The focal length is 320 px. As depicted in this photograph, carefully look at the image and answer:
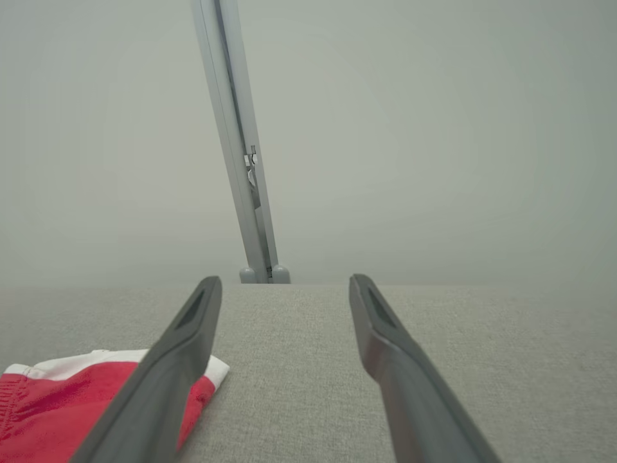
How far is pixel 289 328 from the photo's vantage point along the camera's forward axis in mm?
306

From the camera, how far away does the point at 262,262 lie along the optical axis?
69.8 centimetres

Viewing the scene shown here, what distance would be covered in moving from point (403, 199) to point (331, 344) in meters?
0.370

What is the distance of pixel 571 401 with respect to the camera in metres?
0.218

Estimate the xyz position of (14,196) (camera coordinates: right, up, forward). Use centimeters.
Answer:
(-73.9, 8.9, 71.9)

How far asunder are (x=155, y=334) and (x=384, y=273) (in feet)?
1.518

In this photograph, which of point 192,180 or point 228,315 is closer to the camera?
point 228,315

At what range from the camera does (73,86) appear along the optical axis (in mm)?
579

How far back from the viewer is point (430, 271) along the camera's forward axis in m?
0.631

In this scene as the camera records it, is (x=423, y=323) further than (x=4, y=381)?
Yes

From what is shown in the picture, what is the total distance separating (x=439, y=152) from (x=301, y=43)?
0.283 metres

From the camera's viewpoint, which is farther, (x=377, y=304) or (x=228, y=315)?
(x=228, y=315)

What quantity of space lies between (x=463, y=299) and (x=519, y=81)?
35.0 centimetres

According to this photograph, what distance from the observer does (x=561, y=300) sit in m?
0.329

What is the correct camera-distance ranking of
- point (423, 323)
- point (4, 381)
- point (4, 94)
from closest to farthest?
point (4, 381) → point (423, 323) → point (4, 94)

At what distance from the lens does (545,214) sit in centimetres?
54.6

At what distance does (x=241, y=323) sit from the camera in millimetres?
317

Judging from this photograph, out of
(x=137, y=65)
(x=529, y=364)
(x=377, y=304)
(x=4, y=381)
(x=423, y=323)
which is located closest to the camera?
(x=377, y=304)

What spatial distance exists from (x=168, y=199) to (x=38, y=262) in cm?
49.9

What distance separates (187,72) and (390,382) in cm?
61.1

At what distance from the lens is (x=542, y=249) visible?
22.53 inches

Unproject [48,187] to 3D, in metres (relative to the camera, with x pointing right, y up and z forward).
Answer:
(-0.617, 0.105, 0.692)

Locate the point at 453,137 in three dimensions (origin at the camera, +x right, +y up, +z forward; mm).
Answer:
(230, 150, 524)
